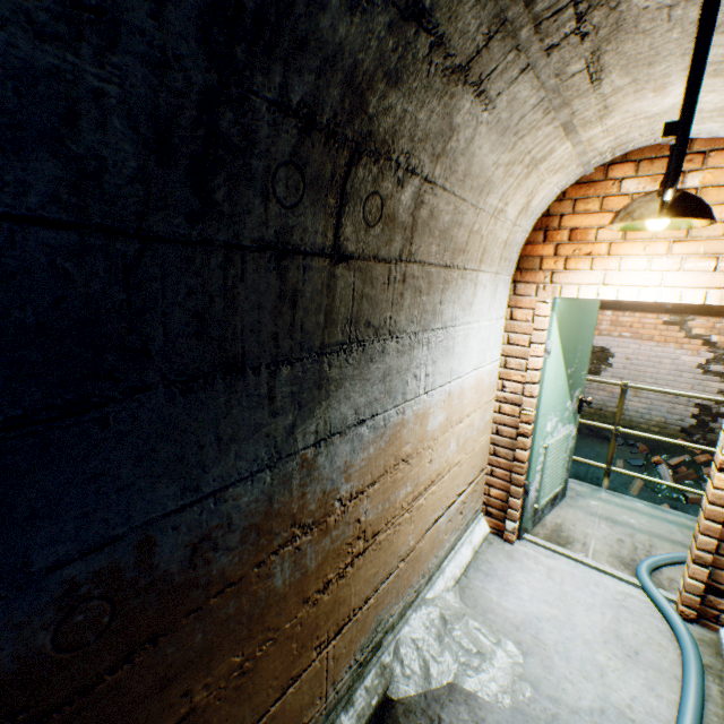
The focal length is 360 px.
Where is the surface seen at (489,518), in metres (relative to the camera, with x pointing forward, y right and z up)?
(3.26, 1.15, -1.41)

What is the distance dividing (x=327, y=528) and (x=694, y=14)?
221 centimetres

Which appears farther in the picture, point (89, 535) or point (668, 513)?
point (668, 513)

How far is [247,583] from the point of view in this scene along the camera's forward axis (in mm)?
1158

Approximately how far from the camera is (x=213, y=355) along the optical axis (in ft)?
3.07

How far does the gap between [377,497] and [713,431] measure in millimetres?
6921

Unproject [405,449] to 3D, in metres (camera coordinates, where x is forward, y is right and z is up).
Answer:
(1.89, 0.23, -0.46)

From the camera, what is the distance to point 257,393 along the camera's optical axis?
107 centimetres

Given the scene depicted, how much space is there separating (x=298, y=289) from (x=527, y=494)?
9.35ft

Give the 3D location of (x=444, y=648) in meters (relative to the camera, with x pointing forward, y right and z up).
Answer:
(2.17, 0.49, -1.72)

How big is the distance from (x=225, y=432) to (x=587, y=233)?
2.67 meters

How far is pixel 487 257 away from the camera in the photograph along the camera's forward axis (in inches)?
89.9

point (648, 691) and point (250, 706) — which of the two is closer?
point (250, 706)

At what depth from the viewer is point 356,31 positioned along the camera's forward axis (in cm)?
86

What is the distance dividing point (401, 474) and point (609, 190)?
2290 millimetres

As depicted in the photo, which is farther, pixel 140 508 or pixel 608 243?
pixel 608 243

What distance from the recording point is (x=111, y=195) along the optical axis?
2.25ft

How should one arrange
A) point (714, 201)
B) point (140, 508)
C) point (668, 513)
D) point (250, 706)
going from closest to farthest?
point (140, 508), point (250, 706), point (714, 201), point (668, 513)

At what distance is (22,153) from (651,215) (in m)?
2.43

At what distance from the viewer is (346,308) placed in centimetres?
132

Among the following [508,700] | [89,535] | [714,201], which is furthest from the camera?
[714,201]

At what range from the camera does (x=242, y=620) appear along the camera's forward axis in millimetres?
1168

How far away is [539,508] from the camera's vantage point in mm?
3289
